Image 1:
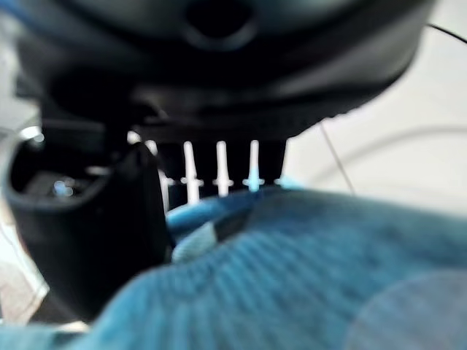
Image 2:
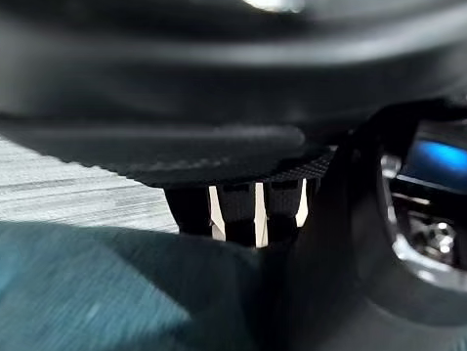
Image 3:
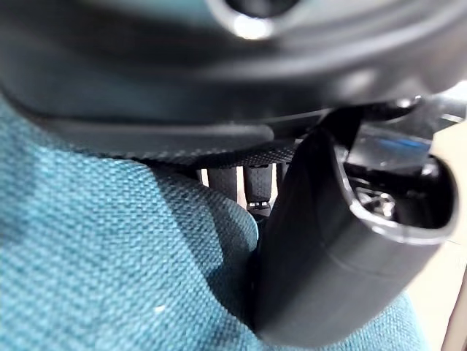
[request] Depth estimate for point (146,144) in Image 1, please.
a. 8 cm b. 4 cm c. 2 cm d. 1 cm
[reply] a
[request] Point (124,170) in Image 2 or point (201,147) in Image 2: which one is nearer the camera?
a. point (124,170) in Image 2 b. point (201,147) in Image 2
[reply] b
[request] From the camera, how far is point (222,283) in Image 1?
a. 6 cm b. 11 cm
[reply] a
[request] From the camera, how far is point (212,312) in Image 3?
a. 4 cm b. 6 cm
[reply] b
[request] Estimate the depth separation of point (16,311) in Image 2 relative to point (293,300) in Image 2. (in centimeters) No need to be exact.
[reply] 2 cm.
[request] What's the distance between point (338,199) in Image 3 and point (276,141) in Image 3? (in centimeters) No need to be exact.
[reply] 3 cm.
